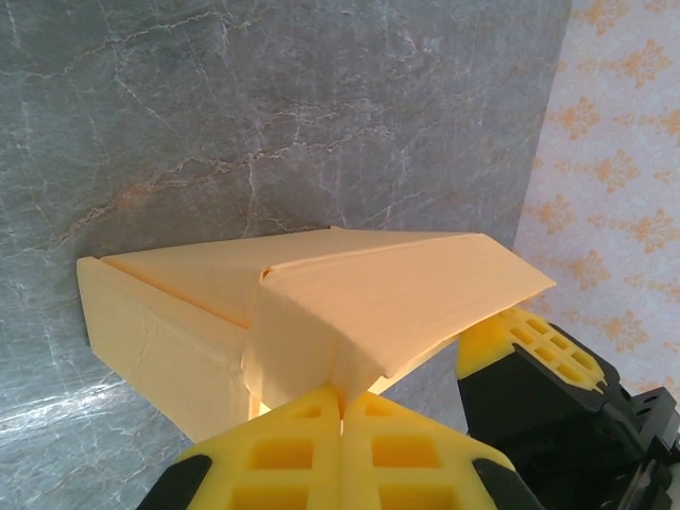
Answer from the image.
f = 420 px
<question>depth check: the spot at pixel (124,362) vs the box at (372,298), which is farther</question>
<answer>The spot at pixel (124,362).</answer>
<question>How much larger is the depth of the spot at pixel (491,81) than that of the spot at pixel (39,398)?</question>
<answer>Approximately 0.250m.</answer>
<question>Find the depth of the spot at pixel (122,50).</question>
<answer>Approximately 0.154m.</answer>
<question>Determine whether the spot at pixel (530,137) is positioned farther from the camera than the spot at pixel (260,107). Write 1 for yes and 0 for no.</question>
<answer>1</answer>
